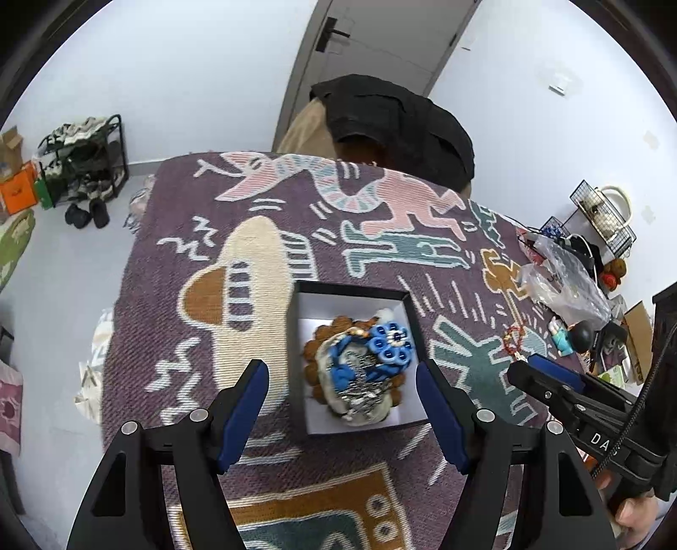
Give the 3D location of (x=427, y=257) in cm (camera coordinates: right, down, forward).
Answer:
(12.5, -5.2, 36.1)

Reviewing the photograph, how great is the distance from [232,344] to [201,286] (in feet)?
0.218

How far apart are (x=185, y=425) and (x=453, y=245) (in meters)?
0.437

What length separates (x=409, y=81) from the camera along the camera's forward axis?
3.890ft

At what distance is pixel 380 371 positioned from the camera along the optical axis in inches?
7.86

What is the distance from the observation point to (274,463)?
6.38 inches

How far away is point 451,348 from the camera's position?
0.921 feet

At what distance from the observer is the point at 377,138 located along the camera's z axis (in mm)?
498

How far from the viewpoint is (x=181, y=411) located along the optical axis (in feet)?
0.519

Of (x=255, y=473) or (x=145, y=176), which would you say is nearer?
(x=255, y=473)

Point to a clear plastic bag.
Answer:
(563,279)

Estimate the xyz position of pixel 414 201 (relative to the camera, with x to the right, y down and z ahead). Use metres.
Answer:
(0.129, -0.164, 0.429)

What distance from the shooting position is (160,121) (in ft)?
3.233

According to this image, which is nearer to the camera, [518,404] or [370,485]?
[370,485]

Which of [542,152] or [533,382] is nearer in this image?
[533,382]

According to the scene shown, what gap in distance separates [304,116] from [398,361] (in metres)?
0.577

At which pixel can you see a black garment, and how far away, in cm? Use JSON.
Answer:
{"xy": [398, 123], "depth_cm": 51.9}

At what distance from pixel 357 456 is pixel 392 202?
37.4 cm

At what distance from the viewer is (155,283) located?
0.201 m
